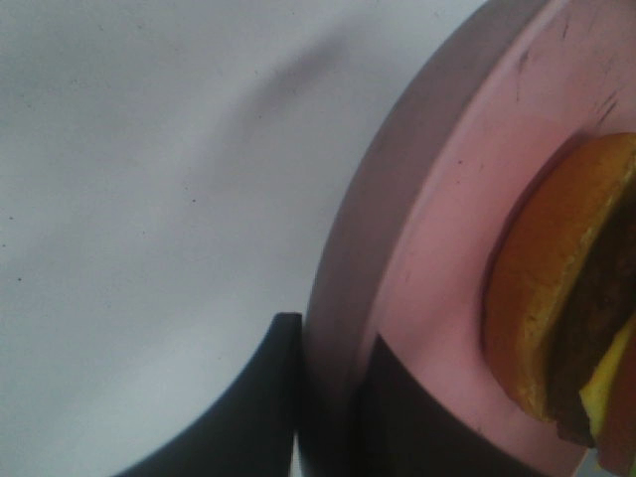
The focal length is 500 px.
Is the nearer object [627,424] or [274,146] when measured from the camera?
[627,424]

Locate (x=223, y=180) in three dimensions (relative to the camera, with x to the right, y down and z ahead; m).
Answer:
(-0.045, -0.018, 0.234)

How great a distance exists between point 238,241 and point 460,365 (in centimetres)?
13.5

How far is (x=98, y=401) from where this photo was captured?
22.2cm

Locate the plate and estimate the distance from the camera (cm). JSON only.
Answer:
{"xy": [436, 219], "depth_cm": 12.7}

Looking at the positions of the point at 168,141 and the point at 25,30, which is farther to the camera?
the point at 168,141

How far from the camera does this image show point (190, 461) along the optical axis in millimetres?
62

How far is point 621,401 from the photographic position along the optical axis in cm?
12.6

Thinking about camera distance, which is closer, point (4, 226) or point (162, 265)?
point (4, 226)

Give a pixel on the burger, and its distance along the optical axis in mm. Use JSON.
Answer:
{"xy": [561, 298], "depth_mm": 136}

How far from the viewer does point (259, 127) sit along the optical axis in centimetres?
24.0

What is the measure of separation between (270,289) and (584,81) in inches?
7.32

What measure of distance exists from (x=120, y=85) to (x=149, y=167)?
0.034 m

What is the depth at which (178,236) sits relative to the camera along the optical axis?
226 mm

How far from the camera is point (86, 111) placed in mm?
185

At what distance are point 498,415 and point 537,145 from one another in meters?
0.089

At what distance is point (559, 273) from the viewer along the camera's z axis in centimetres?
13.6

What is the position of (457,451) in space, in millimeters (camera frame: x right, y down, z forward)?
(18, 30, 64)

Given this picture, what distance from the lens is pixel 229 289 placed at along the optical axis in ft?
0.836
